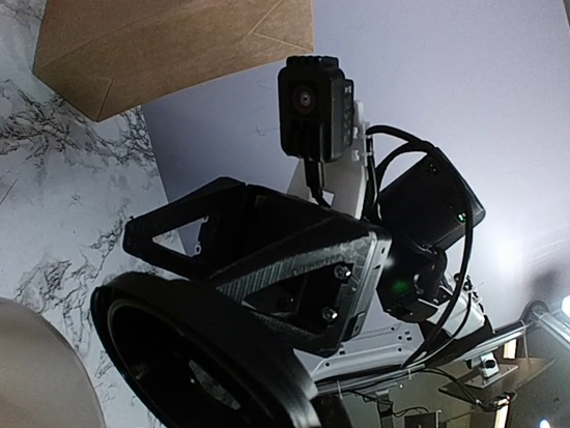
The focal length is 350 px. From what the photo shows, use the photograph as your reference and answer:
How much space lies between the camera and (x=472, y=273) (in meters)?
0.680

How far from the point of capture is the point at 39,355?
0.100m

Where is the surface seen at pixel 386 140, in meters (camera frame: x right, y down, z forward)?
(0.183, -0.135, 0.612)

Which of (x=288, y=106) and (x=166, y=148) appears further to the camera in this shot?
(x=166, y=148)

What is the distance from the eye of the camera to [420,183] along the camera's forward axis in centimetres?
22.4

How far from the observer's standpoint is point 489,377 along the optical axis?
682mm

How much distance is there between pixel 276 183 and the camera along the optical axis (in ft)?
2.036

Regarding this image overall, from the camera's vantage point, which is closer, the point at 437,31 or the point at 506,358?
the point at 437,31

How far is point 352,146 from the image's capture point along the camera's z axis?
0.622 feet

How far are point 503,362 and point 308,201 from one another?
84.6 centimetres

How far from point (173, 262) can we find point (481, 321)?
40.9 centimetres

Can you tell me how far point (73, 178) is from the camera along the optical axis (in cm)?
29.9

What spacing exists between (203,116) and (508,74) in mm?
612

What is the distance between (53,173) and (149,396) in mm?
254

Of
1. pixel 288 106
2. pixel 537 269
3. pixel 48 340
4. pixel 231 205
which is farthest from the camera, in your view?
pixel 537 269

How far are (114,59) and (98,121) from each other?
0.111 meters

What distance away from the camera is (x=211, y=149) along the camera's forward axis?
602 millimetres

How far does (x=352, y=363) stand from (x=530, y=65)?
69.2cm

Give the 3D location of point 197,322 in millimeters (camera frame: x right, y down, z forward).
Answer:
(-18, 22, 67)

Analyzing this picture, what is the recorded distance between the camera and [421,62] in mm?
581

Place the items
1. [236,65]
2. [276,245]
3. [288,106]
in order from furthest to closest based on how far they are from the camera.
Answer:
1. [236,65]
2. [288,106]
3. [276,245]

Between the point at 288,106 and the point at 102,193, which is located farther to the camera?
the point at 102,193

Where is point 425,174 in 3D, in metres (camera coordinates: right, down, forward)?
(0.095, -0.027, 0.223)
